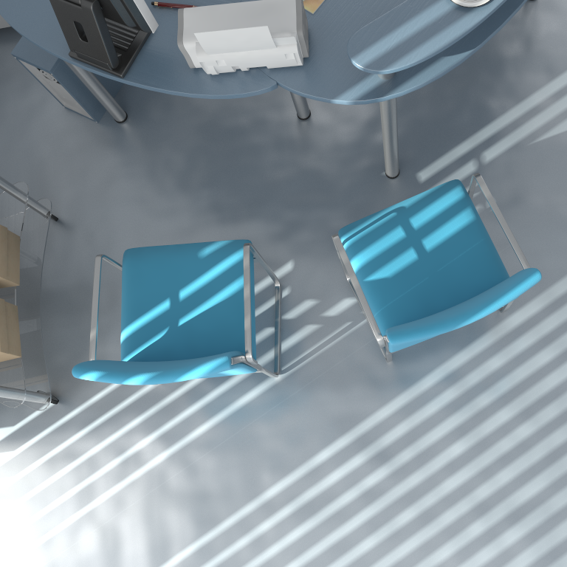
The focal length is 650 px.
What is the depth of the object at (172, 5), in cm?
219.5
